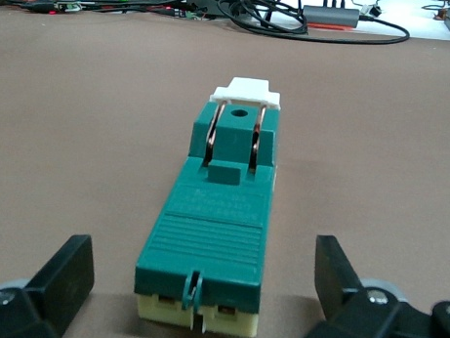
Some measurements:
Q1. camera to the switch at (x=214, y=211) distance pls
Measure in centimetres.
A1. Roughly 15.2 centimetres.

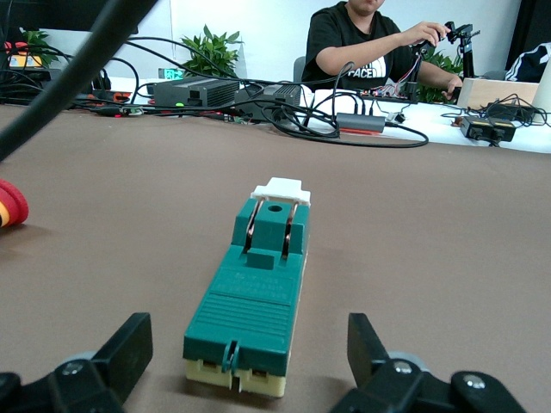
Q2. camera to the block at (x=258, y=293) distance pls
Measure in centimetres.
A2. Roughly 15.9 centimetres.

